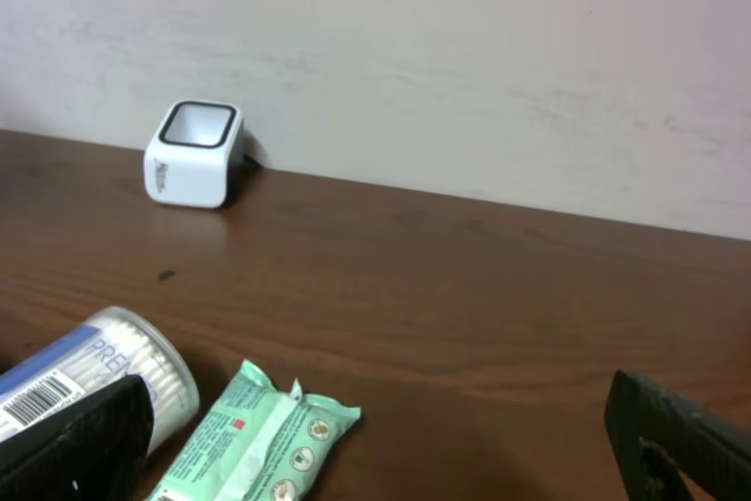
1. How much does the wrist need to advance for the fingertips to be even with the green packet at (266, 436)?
around 4.1 in
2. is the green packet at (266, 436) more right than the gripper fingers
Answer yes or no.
no
